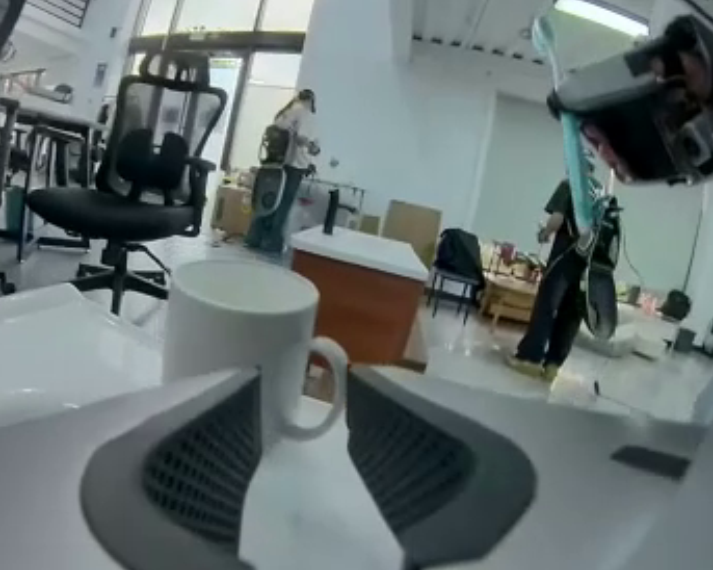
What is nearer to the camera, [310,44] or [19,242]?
[19,242]

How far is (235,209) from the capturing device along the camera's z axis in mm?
3049

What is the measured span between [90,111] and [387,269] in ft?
18.791

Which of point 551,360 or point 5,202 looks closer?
point 5,202

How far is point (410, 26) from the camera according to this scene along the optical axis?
7.526 ft

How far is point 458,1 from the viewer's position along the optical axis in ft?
6.851

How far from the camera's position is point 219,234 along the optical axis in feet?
9.600

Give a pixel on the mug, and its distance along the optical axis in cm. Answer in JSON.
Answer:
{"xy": [238, 323], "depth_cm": 14.3}

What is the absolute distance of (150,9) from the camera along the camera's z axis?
10.349 feet

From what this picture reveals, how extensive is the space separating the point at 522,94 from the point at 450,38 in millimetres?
1043

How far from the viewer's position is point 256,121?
140.79 inches

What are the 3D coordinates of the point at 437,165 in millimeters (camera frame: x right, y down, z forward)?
(933, -1286, 3317)

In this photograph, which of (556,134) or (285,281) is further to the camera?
(556,134)

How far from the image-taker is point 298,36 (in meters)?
3.176

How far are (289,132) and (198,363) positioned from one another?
273.0cm

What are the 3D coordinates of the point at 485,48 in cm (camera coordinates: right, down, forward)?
(155.6, -249.8, 281.5)

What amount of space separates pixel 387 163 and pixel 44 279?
323.4 centimetres

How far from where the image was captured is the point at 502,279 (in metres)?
3.257
